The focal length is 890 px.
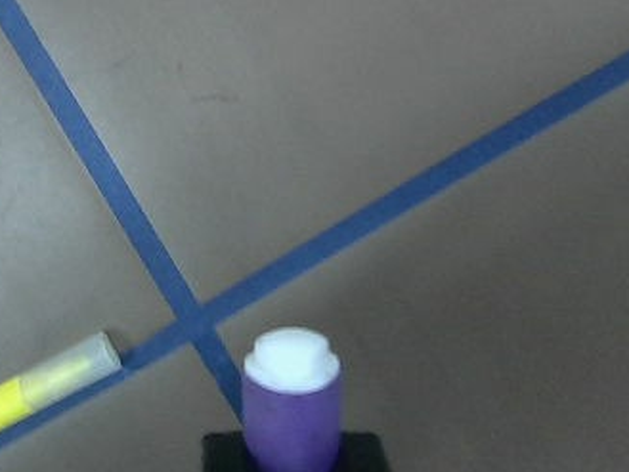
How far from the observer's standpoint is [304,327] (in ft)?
1.123

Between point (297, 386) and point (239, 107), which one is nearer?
point (297, 386)

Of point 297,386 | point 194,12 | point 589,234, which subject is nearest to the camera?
point 297,386

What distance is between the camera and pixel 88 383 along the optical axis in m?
0.330

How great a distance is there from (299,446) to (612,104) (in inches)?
9.66

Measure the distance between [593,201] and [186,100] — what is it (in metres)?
0.158

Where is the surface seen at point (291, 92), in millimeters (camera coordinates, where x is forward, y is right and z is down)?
(331, -9, -54)

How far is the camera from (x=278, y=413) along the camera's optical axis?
0.139 metres

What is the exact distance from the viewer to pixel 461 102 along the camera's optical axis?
1.107 feet

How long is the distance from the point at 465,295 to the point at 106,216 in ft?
0.457

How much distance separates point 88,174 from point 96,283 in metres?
0.042

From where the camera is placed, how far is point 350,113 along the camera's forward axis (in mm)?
334

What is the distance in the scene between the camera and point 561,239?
34.7 cm

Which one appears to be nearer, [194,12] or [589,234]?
[194,12]

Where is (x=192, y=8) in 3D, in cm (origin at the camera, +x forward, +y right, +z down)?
(32.4, -4.5, -8.5)

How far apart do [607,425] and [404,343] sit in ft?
0.274

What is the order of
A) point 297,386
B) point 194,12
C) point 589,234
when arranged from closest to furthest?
point 297,386 → point 194,12 → point 589,234

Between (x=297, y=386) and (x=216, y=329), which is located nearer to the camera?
(x=297, y=386)

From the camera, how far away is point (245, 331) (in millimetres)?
340

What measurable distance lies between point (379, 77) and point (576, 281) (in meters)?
0.107

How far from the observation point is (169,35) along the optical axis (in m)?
0.324

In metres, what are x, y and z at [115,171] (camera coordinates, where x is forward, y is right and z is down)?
(0.328, -0.075, -0.024)

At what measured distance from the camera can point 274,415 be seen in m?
0.140
